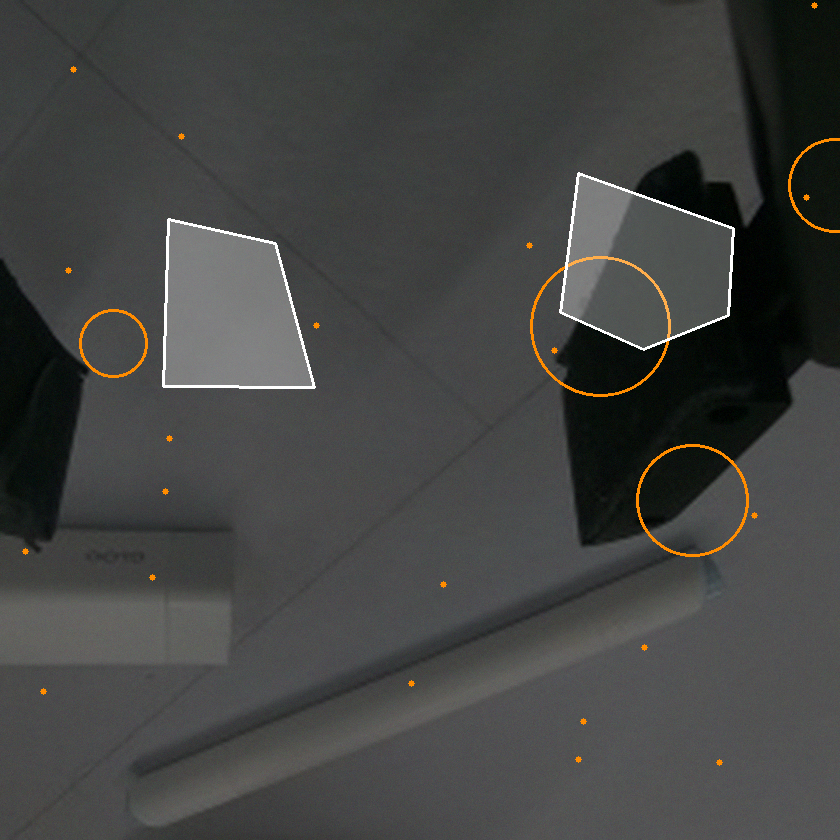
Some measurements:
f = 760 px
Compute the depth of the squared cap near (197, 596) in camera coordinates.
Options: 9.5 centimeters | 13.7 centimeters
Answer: 13.7 centimeters
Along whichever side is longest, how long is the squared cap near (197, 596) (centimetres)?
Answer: 2.4 centimeters
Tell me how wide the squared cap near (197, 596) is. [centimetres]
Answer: 1.1 centimeters
